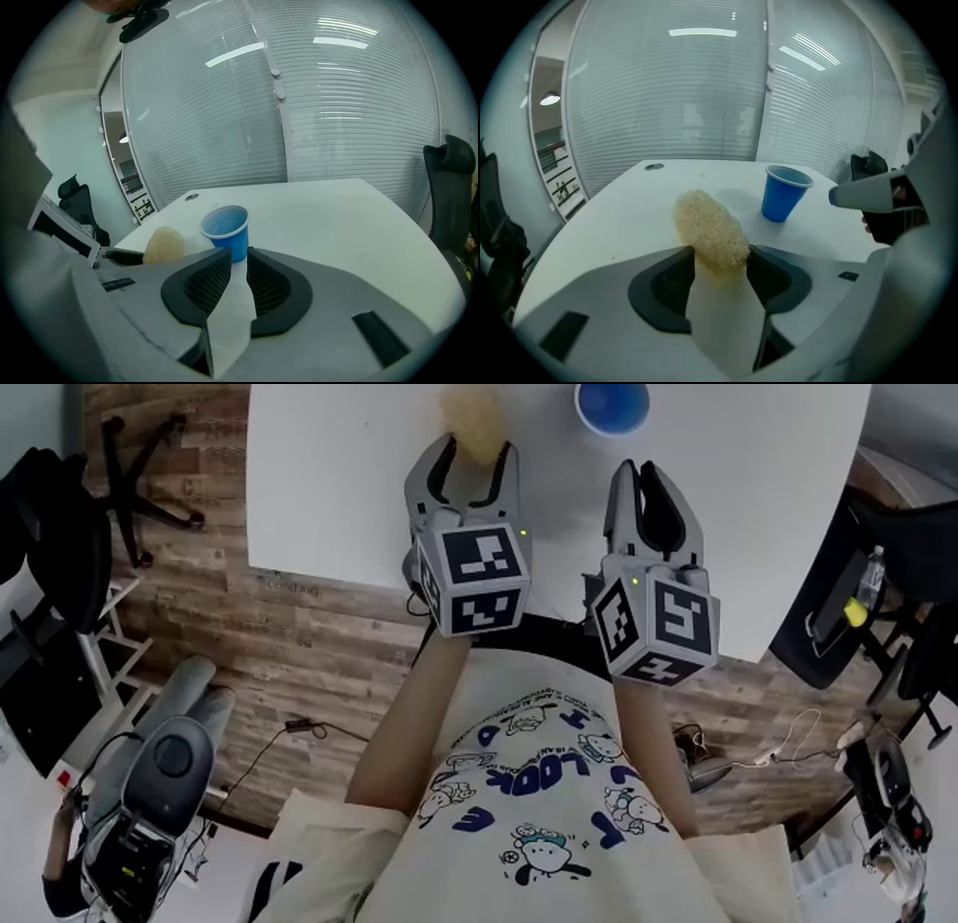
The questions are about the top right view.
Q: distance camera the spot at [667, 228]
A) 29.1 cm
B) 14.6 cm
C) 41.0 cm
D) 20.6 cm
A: B
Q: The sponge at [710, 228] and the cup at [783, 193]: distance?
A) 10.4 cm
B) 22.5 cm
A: A
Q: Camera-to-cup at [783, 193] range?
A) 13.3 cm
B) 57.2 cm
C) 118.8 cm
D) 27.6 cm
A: A
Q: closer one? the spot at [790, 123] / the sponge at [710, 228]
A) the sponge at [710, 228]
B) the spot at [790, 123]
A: A
